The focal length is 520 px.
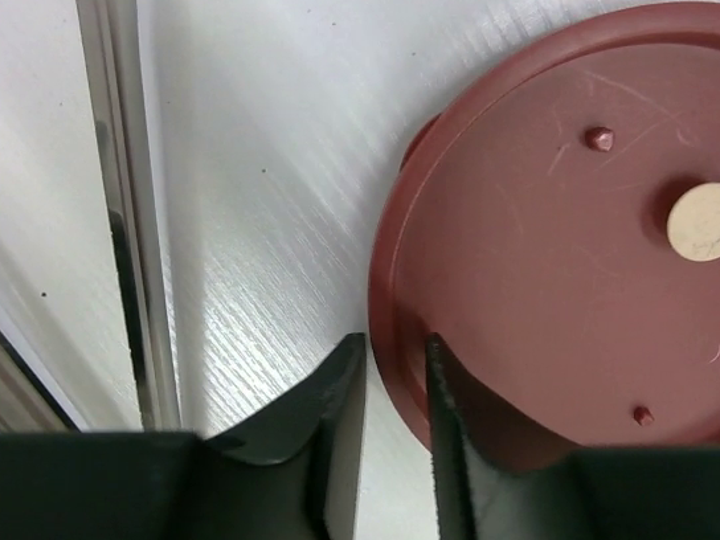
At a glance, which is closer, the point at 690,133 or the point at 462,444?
the point at 462,444

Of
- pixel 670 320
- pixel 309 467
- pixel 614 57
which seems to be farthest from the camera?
pixel 670 320

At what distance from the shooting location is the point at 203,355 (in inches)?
6.07

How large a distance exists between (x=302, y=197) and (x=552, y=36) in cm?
7.2

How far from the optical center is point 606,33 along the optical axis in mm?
112

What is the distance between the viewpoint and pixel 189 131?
134 millimetres

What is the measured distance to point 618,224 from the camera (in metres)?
0.132

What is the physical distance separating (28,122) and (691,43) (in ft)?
0.532

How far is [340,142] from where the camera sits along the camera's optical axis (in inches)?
5.27

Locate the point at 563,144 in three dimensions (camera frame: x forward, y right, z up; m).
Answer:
(0.126, 0.050, 0.031)

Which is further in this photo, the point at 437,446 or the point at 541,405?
the point at 541,405

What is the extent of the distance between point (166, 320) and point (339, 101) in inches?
3.09

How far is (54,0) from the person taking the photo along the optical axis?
4.95 inches

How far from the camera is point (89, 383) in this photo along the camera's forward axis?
0.158 m

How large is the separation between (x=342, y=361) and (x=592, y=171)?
78 mm

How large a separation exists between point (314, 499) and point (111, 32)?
0.383 ft

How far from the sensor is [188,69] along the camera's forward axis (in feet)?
0.425

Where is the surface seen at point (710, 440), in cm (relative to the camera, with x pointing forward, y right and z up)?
(15.1, 10.8, -5.2)

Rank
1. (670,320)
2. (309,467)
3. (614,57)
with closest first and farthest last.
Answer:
(309,467) → (614,57) → (670,320)

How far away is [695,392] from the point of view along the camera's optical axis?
14.7 cm

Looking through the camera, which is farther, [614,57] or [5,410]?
[5,410]

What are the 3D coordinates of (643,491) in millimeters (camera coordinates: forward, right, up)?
(30, 17, -14)
